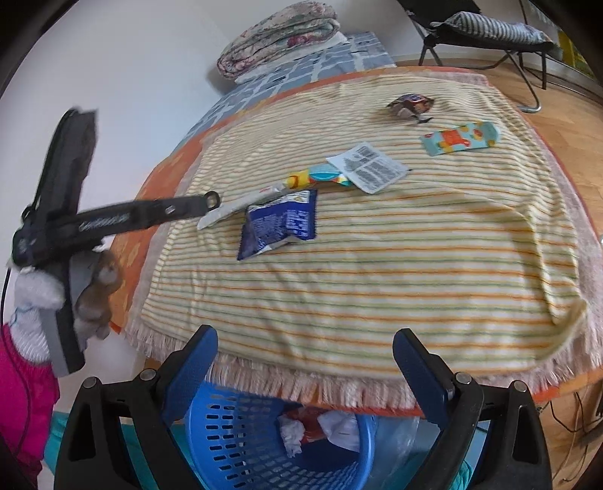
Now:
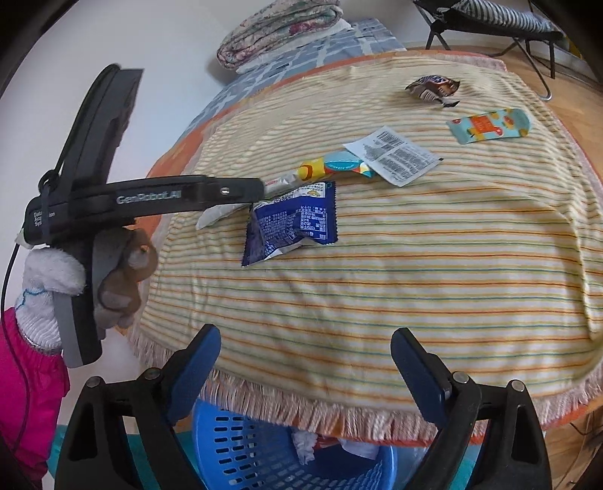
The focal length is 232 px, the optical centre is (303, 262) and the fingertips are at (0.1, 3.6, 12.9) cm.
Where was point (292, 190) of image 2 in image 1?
[281, 196]
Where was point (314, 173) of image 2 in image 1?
[300, 182]
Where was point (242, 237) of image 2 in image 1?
[237, 236]
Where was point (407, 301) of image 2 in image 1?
[373, 286]
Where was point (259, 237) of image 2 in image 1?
[253, 235]
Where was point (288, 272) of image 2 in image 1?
[276, 264]
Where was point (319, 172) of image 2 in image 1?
[304, 182]
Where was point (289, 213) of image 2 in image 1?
[278, 215]
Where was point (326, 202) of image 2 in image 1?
[308, 206]
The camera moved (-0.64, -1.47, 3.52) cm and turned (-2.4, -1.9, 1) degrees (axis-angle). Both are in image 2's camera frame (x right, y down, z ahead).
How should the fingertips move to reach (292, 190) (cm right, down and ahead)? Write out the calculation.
Match in image 1: (281, 196)
Lens distortion: small
Without the rotation = (281, 196) rotated by (2.4, 1.9, -1) degrees = (287, 186)
Disparity in x = 287 − 292 = -5 px, too small to triangulate
Depth by eye ≈ 19.7 cm
Right of the camera ≈ -0.9 cm
Down from the camera ≈ -6.3 cm
Offset = (right, down, depth) − fingertips = (-0.9, -6.3, 19.7) − (0.1, 3.6, 12.9) = (-1.0, -9.9, 6.8) cm
Between the fingers? no
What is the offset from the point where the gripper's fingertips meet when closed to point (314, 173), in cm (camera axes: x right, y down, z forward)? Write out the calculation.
Match in image 1: (300, 182)
Lens distortion: small
Without the rotation = (300, 182) rotated by (2.4, 1.9, -1) degrees = (306, 171)
Disparity in x = 306 − 314 = -8 px, too small to triangulate
Depth by eye ≈ 18.7 cm
Right of the camera ≈ 0.9 cm
Down from the camera ≈ -7.5 cm
Offset = (right, down, depth) − fingertips = (0.9, -7.5, 18.7) − (0.1, 3.6, 12.9) = (0.8, -11.1, 5.8) cm
Between the fingers? no
